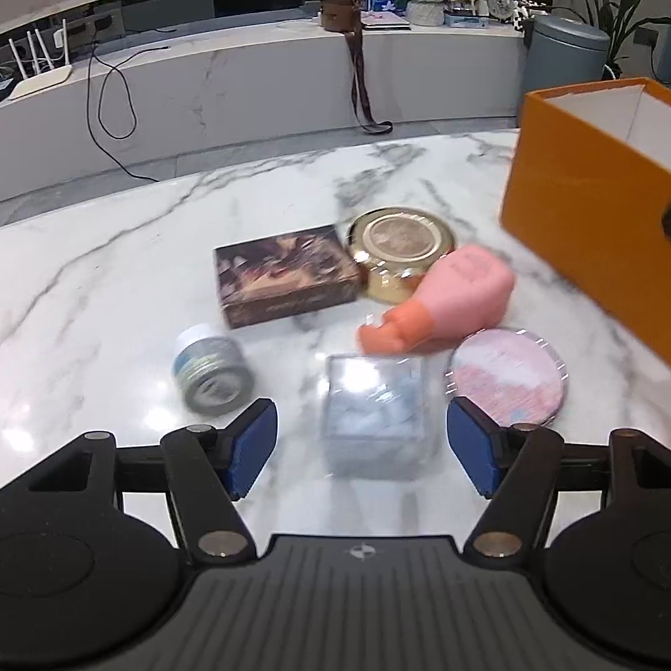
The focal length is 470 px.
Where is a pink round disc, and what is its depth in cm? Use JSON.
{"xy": [507, 376], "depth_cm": 25.0}
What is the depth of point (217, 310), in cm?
30.0
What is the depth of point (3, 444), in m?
0.22
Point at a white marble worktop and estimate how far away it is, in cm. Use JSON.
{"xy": [47, 279], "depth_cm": 31.8}
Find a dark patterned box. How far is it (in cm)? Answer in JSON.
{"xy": [288, 276], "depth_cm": 29.0}
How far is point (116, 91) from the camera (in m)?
1.05
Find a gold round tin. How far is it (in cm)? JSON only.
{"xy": [401, 242], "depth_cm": 30.8}
